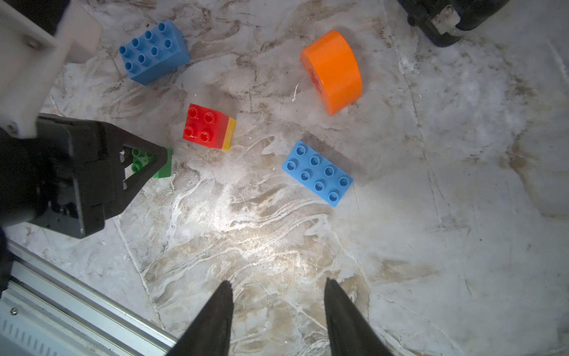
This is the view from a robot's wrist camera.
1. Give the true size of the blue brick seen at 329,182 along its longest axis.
about 0.063 m
